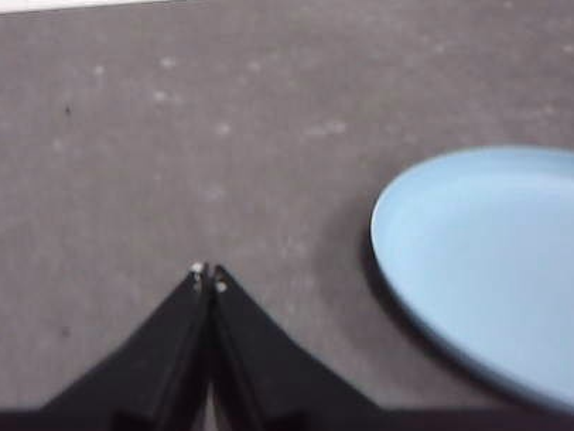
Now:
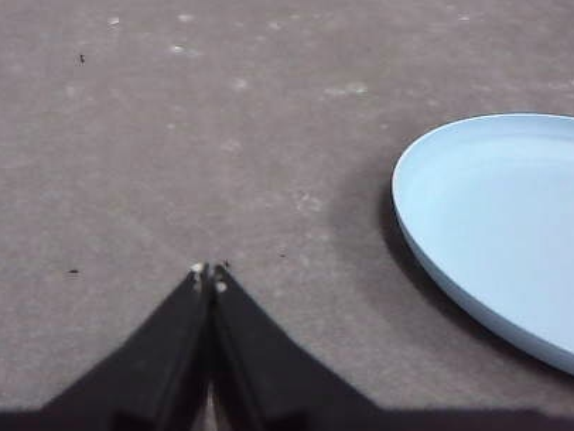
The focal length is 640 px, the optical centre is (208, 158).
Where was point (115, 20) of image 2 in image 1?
[100, 69]
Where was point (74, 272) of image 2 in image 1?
[65, 333]
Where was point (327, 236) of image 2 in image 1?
[311, 282]
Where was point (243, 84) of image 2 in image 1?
[226, 128]
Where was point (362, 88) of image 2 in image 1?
[341, 127]
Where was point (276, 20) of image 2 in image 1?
[256, 60]
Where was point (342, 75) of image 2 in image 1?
[322, 114]
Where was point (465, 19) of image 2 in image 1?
[440, 49]
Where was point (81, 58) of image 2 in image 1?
[67, 111]
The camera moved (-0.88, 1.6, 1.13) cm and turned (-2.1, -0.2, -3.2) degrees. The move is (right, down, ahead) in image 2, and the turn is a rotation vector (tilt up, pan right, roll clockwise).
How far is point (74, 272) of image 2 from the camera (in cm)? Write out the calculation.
Match in image 1: (65, 333)
Lens distortion: small
Without the rotation = (65, 333) rotated by (2.1, 0.2, 3.2) degrees = (60, 300)
Shift in y = 300 − 272 = 28 px
Pixels from centre = 300 − 158 = 142 px
Depth = (focal length × move down − pixels from centre × move ahead) / shift = (640 × 1.6 − 142 × 1.13) / 28 = (1024 − 160.46) / 28 = 863.54 / 28 = 30.8 cm
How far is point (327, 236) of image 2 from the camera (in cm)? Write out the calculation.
Match in image 1: (311, 282)
Lens distortion: small
Without the rotation = (311, 282) rotated by (2.1, 0.2, 3.2) degrees = (306, 263)
Shift in y = 263 − 236 = 27 px
Pixels from centre = 263 − 158 = 105 px
Depth = (focal length × move down − pixels from centre × move ahead) / shift = (640 × 1.6 − 105 × 1.13) / 27 = (1024 − 118.65) / 27 = 905.35 / 27 = 33.5 cm
